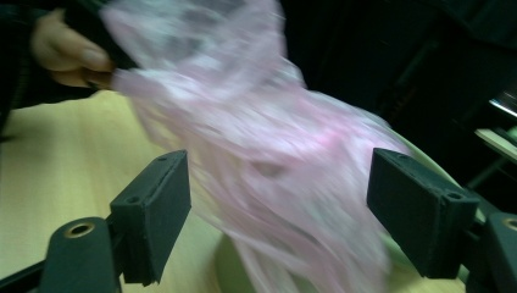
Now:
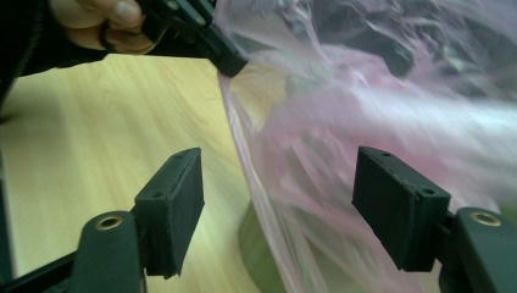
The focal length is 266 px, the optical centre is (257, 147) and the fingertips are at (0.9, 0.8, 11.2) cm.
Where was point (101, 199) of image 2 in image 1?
[86, 208]
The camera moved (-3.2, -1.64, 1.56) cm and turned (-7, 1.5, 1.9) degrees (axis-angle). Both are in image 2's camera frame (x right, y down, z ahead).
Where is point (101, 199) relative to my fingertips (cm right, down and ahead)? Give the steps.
Same point in image 1: (86, 208)
Lens distortion: small
Without the rotation = (86, 208) rotated by (7, -1.5, -1.9) degrees = (81, 181)
Shift in x = 81 - 101 = -20 px
Pixels from centre = 81 - 257 = -176 px
Depth = (focal length × move right - pixels from centre × move ahead) / shift = (266 × (-3.2) - (-176) × 1.56) / (-20) = (-851.2 - (-274.56)) / (-20) = -576.64 / (-20) = 28.8 cm
Right of the camera = (x - centre x) × depth / focal length = (101 - 257) × 28.8 / 266 = -16.9 cm
Down from the camera = (y - centre y) × depth / focal length = (199 - 147) × 28.8 / 266 = 5.6 cm
From the fingertips = (right, down, depth) - fingertips = (-16.9, 5.6, 28.8) - (0.9, 0.8, 11.2) = (-17.8, 4.8, 17.6) cm
Between the fingers? no
